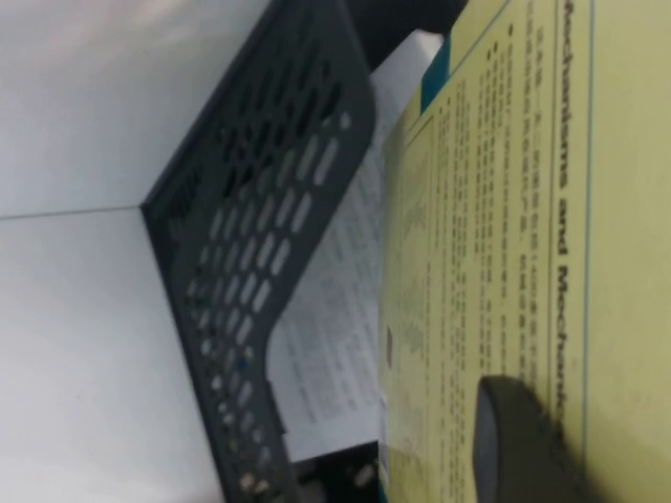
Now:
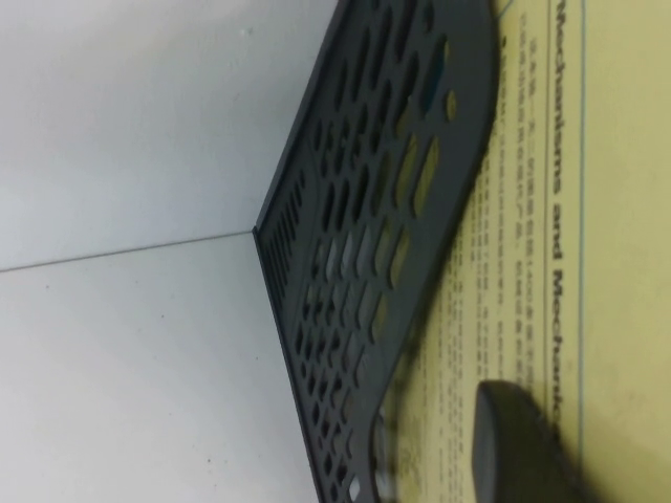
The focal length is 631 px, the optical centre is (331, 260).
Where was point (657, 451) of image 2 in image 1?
on the gripper
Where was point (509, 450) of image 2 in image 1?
on the gripper
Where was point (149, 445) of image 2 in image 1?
[14, 374]
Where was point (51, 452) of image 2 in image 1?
out of view
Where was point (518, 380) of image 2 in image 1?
moved
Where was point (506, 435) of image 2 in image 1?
on the gripper
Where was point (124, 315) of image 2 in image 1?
out of view
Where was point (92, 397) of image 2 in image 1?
out of view
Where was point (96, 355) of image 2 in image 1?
out of view
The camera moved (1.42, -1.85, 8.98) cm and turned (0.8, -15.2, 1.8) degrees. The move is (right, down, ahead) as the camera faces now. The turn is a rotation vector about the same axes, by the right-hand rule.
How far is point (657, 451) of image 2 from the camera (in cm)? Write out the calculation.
In image 1: it moves with the camera, so can't triangulate
Depth ≈ 7.9 cm
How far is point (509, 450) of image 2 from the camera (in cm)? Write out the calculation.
In image 1: it moves with the camera, so can't triangulate
Depth ≈ 8.4 cm
